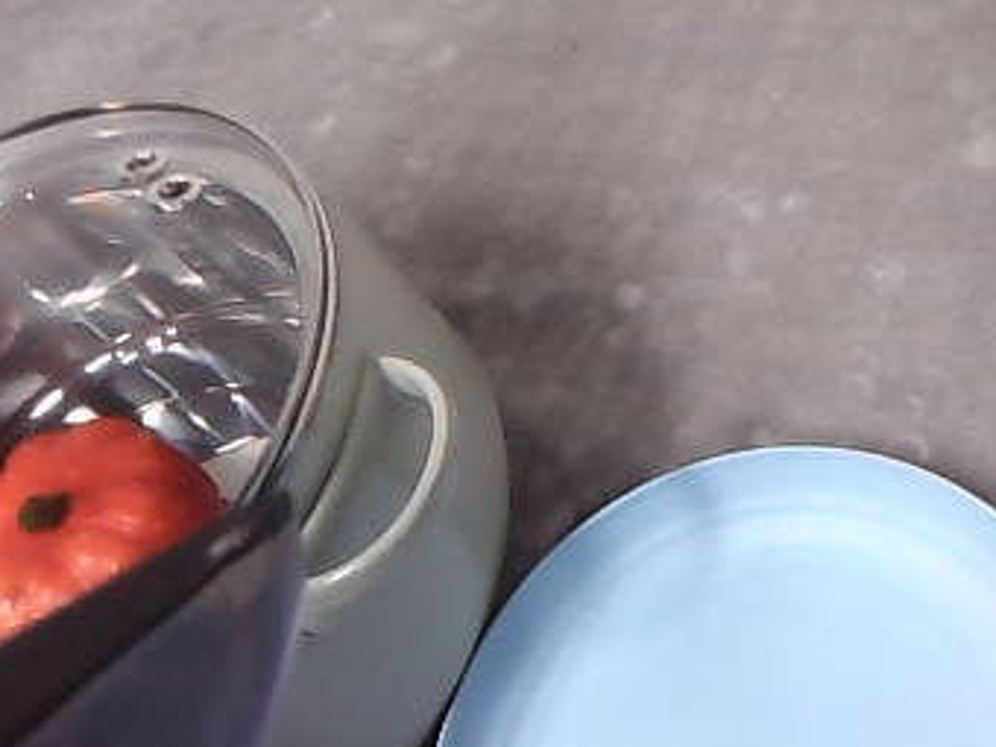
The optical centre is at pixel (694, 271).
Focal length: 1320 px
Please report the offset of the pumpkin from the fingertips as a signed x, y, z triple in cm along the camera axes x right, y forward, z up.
(-17.7, 25.6, -4.0)

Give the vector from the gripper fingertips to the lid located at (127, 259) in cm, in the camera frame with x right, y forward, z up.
(-19.6, 32.4, 3.0)

